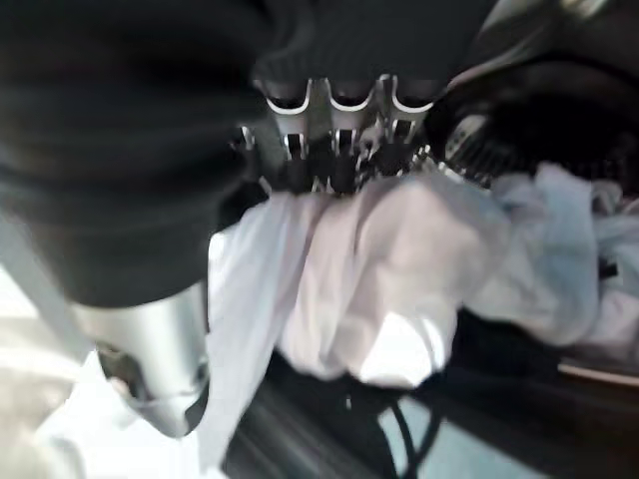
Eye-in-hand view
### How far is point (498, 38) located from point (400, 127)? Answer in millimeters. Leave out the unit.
328

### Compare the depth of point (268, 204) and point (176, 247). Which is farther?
point (268, 204)

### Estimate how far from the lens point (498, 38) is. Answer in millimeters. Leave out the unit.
331

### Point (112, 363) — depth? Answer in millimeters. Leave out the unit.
76

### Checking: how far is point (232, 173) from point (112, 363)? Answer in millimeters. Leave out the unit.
55

